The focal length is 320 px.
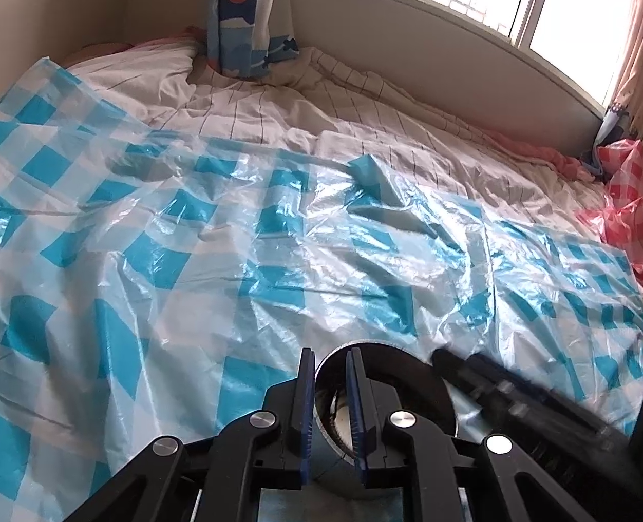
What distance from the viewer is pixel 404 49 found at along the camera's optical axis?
0.833 meters

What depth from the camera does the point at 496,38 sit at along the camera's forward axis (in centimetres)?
78.9

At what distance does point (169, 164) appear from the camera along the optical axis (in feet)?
1.268

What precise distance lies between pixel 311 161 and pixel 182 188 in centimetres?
21.8

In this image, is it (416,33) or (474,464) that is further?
(416,33)

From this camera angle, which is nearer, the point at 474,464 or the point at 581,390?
the point at 474,464

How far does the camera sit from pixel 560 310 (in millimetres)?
323

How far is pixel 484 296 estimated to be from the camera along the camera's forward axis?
12.78 inches

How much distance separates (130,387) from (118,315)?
0.183 feet

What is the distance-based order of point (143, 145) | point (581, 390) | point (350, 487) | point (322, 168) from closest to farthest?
point (350, 487) → point (581, 390) → point (143, 145) → point (322, 168)

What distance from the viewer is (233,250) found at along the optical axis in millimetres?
295

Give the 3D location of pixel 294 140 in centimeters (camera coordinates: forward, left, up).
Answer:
(55.2, 5.0, 22.2)

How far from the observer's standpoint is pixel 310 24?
78.2 cm

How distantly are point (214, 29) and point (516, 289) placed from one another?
2.864 ft

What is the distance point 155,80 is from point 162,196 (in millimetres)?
361

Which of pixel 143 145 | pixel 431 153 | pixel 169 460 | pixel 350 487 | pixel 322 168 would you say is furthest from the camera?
pixel 431 153

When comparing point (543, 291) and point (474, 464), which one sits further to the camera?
point (543, 291)

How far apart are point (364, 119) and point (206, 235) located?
60.0 centimetres

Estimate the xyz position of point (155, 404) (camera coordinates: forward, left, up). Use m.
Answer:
(0.161, 0.102, -0.086)

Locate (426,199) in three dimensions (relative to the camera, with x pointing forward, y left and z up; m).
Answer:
(0.499, -0.173, 0.103)

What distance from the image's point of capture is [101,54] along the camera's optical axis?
50.1cm

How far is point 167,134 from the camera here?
17.84 inches

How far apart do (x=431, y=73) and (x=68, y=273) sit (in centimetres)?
108.8
